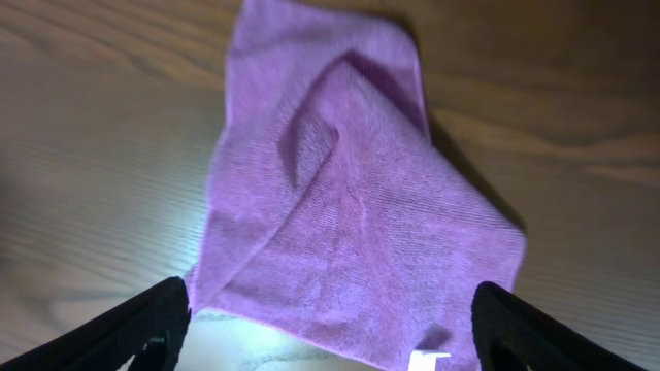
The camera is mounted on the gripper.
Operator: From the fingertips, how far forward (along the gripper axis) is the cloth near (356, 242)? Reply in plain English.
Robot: Something like 14.1 cm.
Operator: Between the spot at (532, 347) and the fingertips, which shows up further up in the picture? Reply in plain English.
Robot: The fingertips are further up in the picture.
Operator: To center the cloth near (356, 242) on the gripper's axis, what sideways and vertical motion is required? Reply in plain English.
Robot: Shift 2.1 cm right and 7.5 cm down.
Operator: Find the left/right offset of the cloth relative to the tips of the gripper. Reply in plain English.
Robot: About 2.1 cm right.
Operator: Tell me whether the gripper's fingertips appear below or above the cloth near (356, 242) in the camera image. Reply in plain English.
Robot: The gripper's fingertips appear below the cloth near (356, 242) in the camera image.
